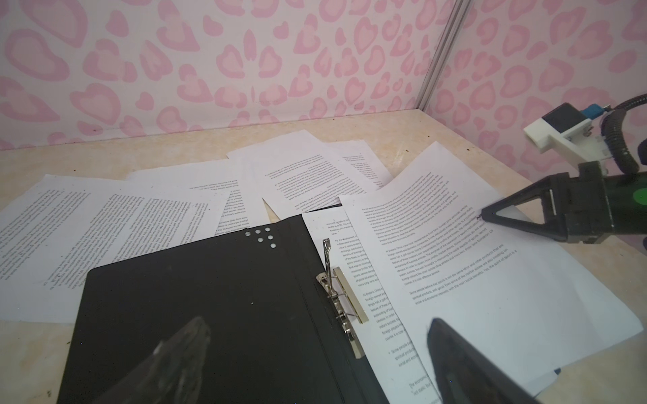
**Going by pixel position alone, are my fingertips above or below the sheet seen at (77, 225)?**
In the 2D image, the fingertips are below the sheet seen at (77, 225).

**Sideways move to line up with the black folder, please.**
Close to 3.7 inches left.

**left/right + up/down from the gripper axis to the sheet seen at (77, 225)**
It's 12.9 inches left and 3.2 inches down in the gripper's frame.

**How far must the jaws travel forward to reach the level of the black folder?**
Approx. 6.2 inches.

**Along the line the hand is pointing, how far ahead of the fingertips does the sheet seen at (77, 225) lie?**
About 8.3 inches, forward only.

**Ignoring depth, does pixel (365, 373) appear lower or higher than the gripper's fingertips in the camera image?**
In the camera image, pixel (365, 373) appears lower than the gripper's fingertips.

